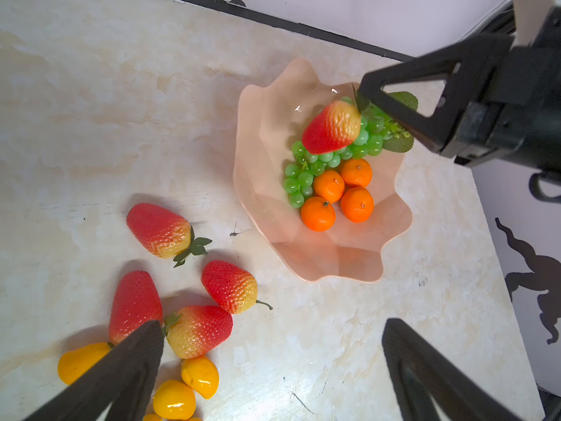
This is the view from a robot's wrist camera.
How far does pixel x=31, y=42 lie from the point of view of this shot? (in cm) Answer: ~20.6 centimeters
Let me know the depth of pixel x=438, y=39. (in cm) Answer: ~55.6 centimeters
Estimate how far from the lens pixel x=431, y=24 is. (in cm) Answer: ~50.7 centimeters
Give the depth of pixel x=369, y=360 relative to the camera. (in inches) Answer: ~12.7 inches
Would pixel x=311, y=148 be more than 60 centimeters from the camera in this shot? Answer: no
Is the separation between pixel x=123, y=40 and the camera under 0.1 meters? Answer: no
